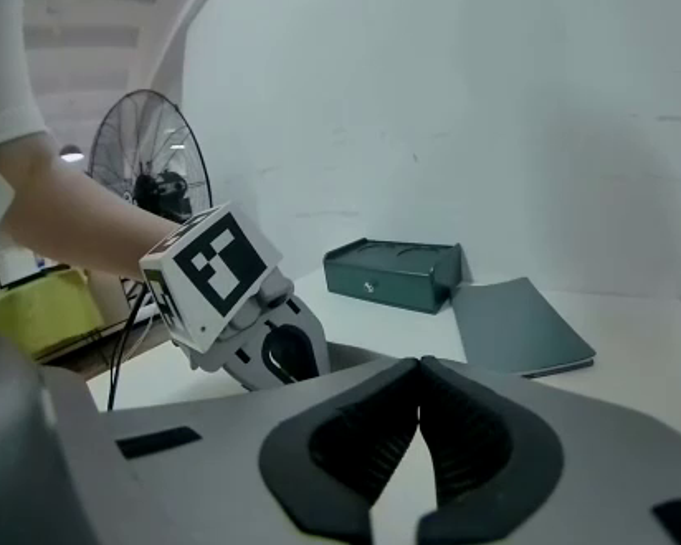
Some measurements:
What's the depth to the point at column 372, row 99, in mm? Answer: Approx. 476 mm.
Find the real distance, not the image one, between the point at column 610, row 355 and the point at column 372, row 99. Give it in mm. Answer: Approx. 640 mm.
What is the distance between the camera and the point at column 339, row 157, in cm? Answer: Approx. 59.6 cm.
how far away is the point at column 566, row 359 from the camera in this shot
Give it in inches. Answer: Approx. 8.3 in.
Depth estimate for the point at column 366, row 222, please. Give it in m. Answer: Approx. 0.605 m.
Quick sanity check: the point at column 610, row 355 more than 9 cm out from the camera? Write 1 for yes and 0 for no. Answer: 1
